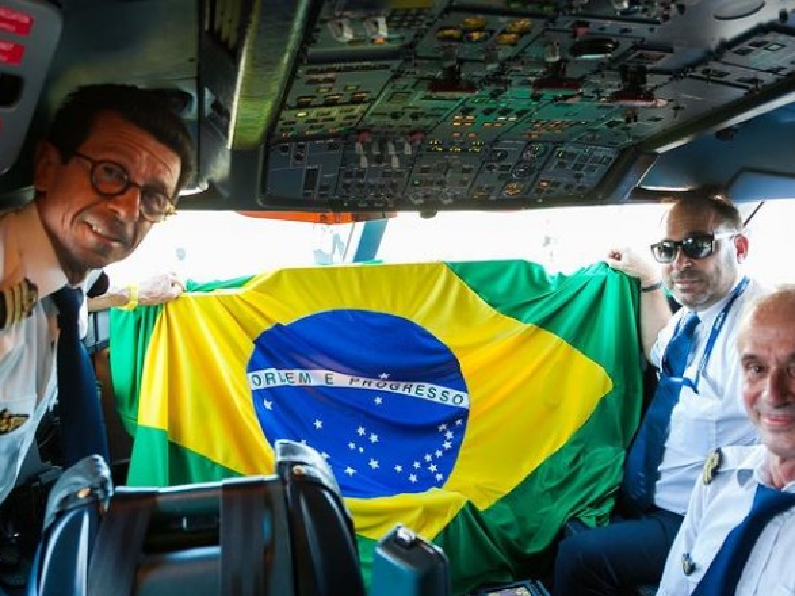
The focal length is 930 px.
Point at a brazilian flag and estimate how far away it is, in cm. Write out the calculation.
Location: (400, 394)
Edges: (115, 370), (635, 415)
Size in pixels = sqrt((635 - 115)^2 + (415 - 370)^2) = 522 px
True size ≈ 122.0 cm
Distance from the camera = focal length * true size / size in pixels = 930 * 122.0 / 522 = 217.4 cm
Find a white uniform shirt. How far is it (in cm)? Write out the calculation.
Location: (704, 404)
Edges: (677, 512), (750, 282)
Size in pixels = sqrt((750 - 677)^2 + (512 - 282)^2) = 241 px
True size ≈ 49.6 cm
Distance from the camera = focal length * true size / size in pixels = 930 * 49.6 / 241 = 191.4 cm
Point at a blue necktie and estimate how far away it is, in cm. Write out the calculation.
Location: (657, 421)
Edges: (631, 507), (691, 312)
Size in pixels = sqrt((691 - 631)^2 + (507 - 312)^2) = 204 px
True size ≈ 44.4 cm
Distance from the camera = focal length * true size / size in pixels = 930 * 44.4 / 204 = 202.4 cm
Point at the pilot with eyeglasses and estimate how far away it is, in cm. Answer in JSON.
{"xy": [667, 419], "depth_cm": 199.6}
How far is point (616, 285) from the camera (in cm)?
226.2
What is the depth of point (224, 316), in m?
2.136
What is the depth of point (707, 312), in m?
1.995
